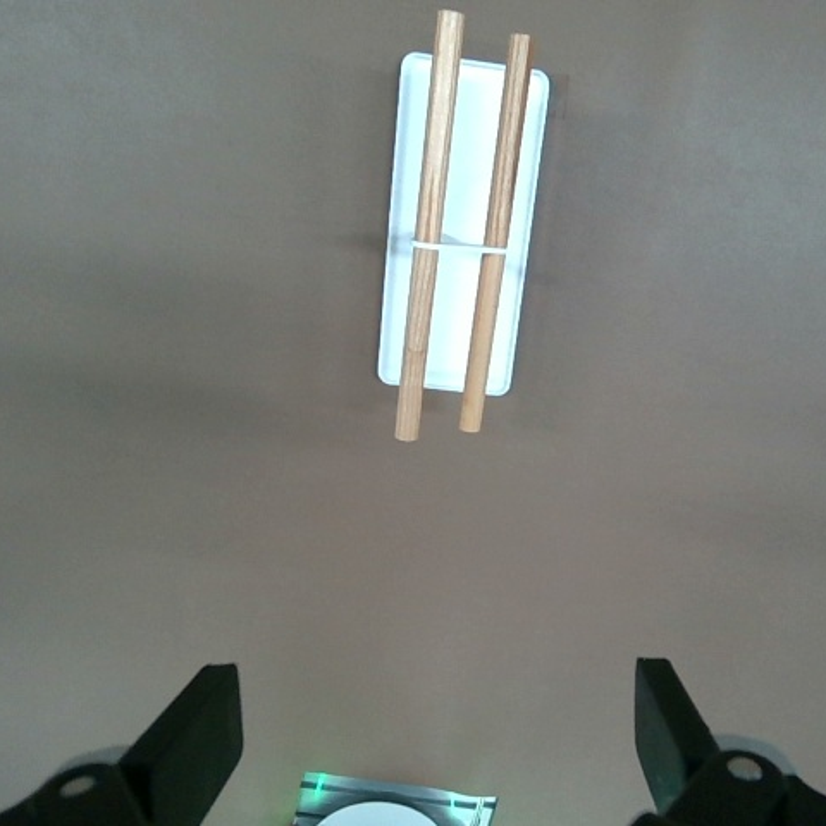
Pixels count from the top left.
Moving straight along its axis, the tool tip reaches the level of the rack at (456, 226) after 0.338 metres.
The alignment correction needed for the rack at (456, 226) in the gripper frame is 0.010 metres left and 0.175 metres up.
